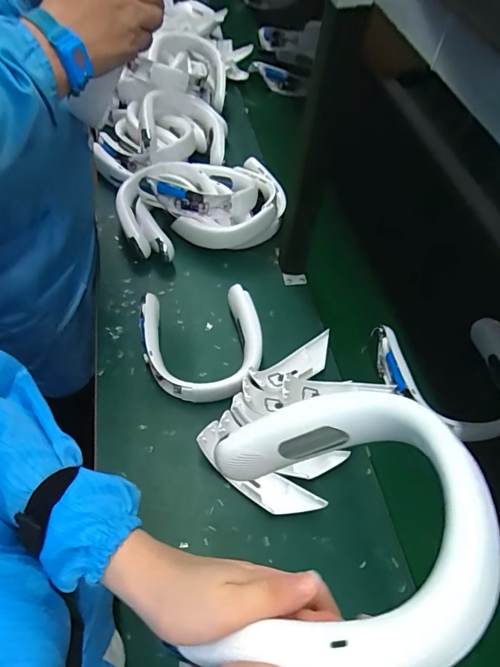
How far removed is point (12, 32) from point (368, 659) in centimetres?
55.4

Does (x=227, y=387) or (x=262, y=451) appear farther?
(x=227, y=387)

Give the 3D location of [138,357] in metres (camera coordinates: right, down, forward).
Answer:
(-0.190, 0.046, 0.687)

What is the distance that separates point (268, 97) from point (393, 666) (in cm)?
140.3

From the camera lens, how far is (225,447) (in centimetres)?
36.7

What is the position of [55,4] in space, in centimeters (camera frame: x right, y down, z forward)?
(-19.9, -32.3, 44.5)

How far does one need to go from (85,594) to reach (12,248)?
46.5cm

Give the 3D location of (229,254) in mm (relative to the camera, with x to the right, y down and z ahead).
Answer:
(-49, -145, 853)

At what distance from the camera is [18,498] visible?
253 millimetres

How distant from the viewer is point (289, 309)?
77.6cm

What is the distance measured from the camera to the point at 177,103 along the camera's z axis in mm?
1061

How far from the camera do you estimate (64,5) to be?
0.446m

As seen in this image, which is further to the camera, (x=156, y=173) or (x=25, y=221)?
(x=156, y=173)

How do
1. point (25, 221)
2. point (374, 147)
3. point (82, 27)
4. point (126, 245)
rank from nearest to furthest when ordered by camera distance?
point (82, 27), point (25, 221), point (126, 245), point (374, 147)

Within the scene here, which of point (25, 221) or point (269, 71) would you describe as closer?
point (25, 221)

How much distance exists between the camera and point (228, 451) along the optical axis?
364 mm

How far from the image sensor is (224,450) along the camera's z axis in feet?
1.199

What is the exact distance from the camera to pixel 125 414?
0.619 metres

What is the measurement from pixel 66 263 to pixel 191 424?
325mm

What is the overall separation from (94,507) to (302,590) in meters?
0.135

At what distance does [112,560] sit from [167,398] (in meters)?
0.416

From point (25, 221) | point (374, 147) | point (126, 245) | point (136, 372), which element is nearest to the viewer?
point (25, 221)

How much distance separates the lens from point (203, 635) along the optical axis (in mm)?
215
